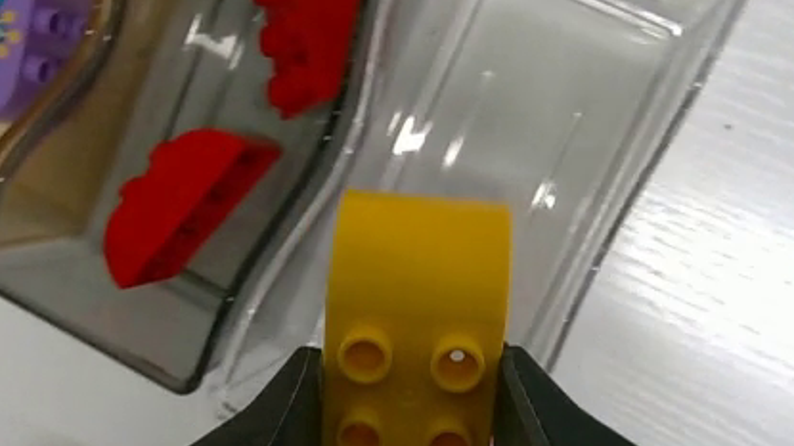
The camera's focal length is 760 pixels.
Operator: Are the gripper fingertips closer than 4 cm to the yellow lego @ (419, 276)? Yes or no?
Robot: yes
